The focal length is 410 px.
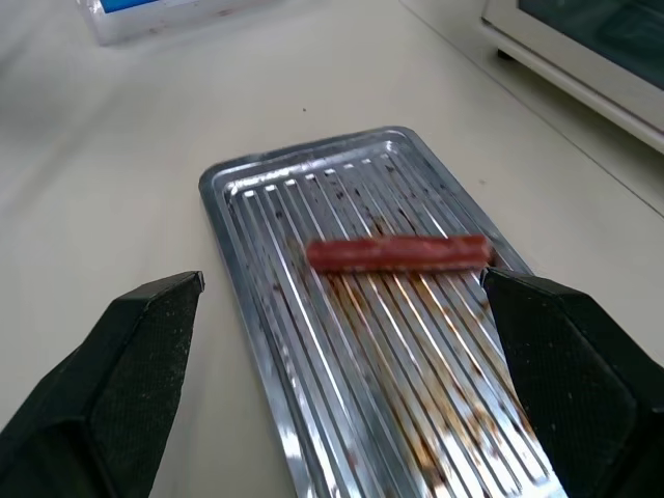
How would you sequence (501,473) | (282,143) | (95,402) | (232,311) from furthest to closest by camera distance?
1. (282,143)
2. (232,311)
3. (501,473)
4. (95,402)

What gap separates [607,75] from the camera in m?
0.233

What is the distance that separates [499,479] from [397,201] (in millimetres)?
133

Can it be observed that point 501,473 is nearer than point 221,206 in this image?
Yes

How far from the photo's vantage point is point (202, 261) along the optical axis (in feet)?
0.671

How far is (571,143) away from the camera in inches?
10.08

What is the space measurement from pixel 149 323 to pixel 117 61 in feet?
1.021

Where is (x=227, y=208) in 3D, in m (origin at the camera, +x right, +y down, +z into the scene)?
(-0.051, -0.021, 0.214)

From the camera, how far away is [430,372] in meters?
0.169

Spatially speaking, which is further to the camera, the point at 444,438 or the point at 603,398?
the point at 444,438

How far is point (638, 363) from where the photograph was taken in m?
0.059

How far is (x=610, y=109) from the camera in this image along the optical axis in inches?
9.32

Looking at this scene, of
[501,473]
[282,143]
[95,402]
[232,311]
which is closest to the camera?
[95,402]

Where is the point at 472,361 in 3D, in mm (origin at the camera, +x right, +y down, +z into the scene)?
(61, 48, 171)

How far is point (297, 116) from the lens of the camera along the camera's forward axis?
0.263m

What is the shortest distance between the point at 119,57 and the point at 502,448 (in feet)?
1.157

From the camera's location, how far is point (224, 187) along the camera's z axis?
221mm

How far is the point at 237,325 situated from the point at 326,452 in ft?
0.218

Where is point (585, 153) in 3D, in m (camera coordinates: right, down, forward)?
(0.162, -0.059, 0.253)

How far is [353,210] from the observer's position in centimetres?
21.7

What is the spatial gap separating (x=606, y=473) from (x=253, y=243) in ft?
0.550

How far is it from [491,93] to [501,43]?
0.039 m
